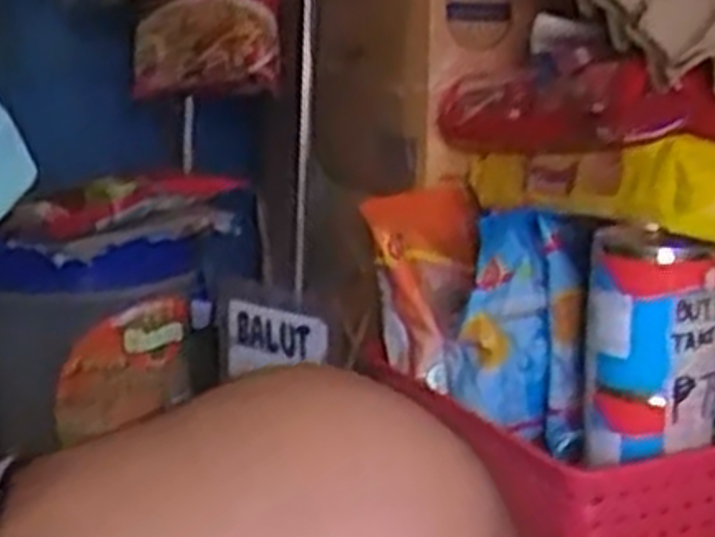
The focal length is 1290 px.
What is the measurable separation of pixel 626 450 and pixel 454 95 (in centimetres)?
29.2

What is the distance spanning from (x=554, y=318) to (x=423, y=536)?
460 mm

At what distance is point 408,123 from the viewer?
36.13 inches

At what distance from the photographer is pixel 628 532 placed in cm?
70.5

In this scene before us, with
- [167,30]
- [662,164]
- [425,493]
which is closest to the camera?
[425,493]

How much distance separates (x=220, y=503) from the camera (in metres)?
0.376

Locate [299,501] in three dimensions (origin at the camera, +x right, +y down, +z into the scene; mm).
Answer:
(-17, 67, 371)

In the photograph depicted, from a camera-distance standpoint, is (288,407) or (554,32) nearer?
(288,407)

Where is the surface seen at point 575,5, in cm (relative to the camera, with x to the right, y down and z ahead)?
(12.4, -14.9, 74.1)

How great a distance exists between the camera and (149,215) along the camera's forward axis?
3.144 ft

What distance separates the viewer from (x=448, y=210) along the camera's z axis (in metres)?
0.906

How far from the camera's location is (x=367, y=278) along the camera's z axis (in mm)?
970

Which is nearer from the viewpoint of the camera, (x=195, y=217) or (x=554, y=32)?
(x=554, y=32)

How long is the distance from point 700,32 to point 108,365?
1.716ft

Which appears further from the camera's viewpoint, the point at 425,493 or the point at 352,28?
the point at 352,28

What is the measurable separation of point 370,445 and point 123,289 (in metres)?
0.607

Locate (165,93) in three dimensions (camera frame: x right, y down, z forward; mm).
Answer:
(-156, -142, 1094)

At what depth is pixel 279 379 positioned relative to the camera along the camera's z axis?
0.397m

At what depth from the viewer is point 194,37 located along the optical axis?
3.468 ft

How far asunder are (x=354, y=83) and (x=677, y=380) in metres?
0.381

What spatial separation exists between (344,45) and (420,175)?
13.7 centimetres

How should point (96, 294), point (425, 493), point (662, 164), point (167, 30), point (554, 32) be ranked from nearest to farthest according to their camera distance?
point (425, 493), point (662, 164), point (554, 32), point (96, 294), point (167, 30)

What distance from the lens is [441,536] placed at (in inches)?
14.84
